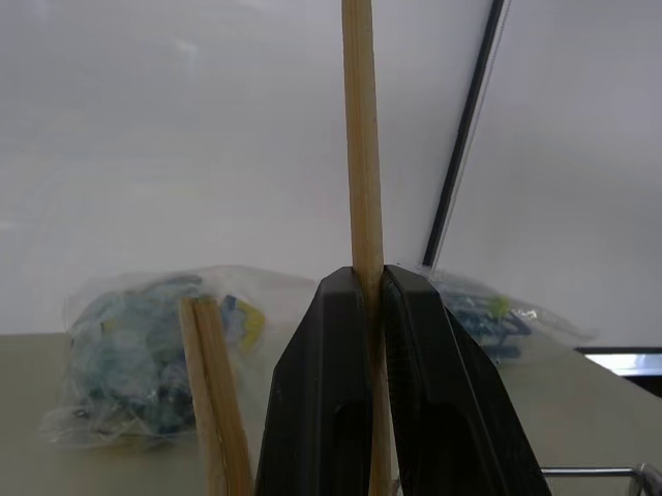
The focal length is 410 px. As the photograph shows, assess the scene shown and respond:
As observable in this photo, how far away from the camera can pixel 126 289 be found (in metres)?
0.473

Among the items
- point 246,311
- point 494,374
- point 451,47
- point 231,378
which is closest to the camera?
point 494,374

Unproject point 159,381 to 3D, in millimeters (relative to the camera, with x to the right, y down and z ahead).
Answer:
(-151, 116, 361)

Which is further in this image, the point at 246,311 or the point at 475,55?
the point at 475,55

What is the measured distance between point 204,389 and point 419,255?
0.851m

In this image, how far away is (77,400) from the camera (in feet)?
1.217

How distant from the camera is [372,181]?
94mm

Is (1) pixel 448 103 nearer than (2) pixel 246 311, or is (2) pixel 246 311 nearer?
(2) pixel 246 311

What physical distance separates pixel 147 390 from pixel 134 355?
1.46 inches

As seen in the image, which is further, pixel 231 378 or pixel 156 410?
pixel 156 410

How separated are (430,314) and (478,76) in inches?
35.60

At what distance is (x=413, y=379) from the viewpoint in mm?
63

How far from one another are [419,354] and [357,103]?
0.194ft

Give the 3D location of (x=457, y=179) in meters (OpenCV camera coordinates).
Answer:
(0.282, -0.161, 0.905)

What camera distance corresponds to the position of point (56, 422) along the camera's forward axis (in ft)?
1.134

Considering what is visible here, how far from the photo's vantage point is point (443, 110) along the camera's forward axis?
2.807ft

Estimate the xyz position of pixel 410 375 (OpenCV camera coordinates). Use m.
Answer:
(0.013, 0.020, 0.065)

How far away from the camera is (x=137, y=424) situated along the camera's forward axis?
0.351 meters

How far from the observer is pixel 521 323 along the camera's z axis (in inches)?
25.66

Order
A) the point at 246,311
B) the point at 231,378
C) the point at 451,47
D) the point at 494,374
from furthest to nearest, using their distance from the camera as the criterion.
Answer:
the point at 451,47
the point at 246,311
the point at 231,378
the point at 494,374

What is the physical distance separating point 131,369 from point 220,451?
0.236m

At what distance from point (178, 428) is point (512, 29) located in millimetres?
914

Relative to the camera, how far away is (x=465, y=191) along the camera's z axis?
92.6cm
